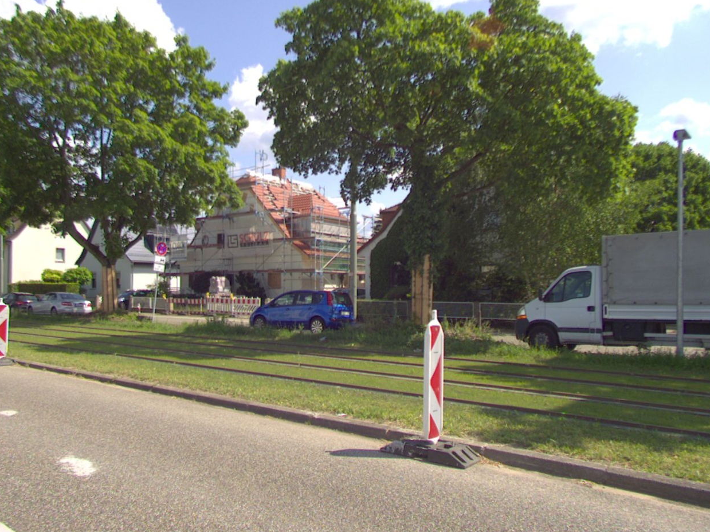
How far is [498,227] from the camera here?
2489cm

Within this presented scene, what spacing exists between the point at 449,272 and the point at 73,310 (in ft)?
63.3

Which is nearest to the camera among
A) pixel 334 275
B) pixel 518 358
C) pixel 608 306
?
pixel 518 358

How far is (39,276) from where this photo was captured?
58715 mm

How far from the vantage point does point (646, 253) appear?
537 inches

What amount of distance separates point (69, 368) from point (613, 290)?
11833 mm

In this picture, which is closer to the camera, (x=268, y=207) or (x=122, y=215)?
(x=122, y=215)

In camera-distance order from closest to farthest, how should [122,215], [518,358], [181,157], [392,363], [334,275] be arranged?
1. [392,363]
2. [518,358]
3. [181,157]
4. [122,215]
5. [334,275]

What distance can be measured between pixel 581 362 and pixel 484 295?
1474 cm

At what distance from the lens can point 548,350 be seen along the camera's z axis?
1315cm

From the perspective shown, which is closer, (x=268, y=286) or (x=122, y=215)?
(x=122, y=215)

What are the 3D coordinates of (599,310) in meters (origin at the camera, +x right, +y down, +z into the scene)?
(5.64, 1.01, 14.13)

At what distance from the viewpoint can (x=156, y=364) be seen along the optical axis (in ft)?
36.6

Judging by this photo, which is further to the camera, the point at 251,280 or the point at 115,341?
the point at 251,280

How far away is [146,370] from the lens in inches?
402

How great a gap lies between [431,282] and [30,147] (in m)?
17.8

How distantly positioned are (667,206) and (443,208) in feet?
95.1

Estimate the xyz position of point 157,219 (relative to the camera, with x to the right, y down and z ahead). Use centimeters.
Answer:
(-1195, -277, 3341)

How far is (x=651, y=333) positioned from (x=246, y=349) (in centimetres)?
942

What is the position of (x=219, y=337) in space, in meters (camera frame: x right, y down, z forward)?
(-4.41, 2.27, 18.20)

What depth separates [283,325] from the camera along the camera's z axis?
1953 cm

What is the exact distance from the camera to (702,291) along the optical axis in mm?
12969

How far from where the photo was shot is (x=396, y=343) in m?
15.1
